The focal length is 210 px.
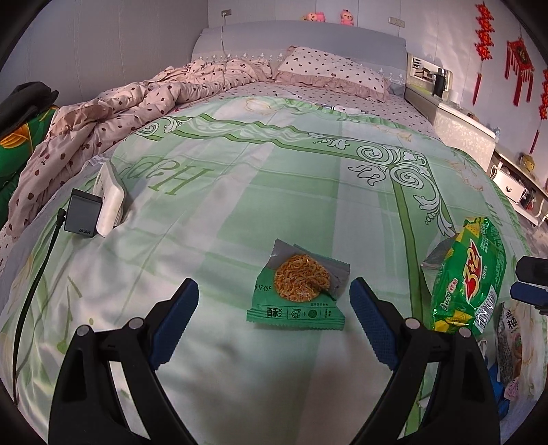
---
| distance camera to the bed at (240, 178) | 30 cm |
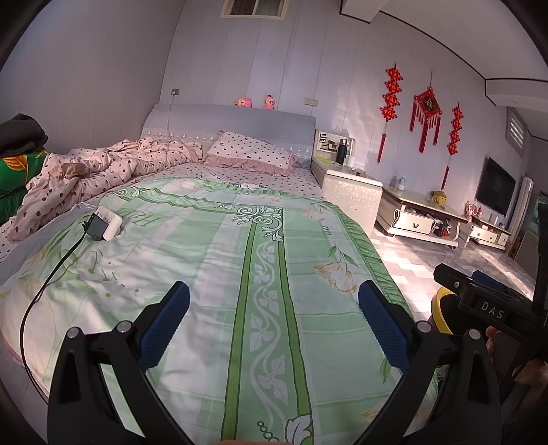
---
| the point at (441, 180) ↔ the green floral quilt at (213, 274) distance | 335 cm |
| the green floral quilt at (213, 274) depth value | 42 cm |
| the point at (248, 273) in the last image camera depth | 45 cm |
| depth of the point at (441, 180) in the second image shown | 238 cm |
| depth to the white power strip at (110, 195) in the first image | 23 cm |
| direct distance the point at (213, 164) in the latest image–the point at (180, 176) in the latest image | 49 cm |
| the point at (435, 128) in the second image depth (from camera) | 209 cm |
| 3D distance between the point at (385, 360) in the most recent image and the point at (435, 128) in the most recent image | 318 cm |
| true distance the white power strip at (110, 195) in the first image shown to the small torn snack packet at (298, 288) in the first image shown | 27 cm |
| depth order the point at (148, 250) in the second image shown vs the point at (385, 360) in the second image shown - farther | the point at (148, 250) in the second image shown |
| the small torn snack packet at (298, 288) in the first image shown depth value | 15 cm |
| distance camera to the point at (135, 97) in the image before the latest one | 68 cm |
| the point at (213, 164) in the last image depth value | 166 cm |
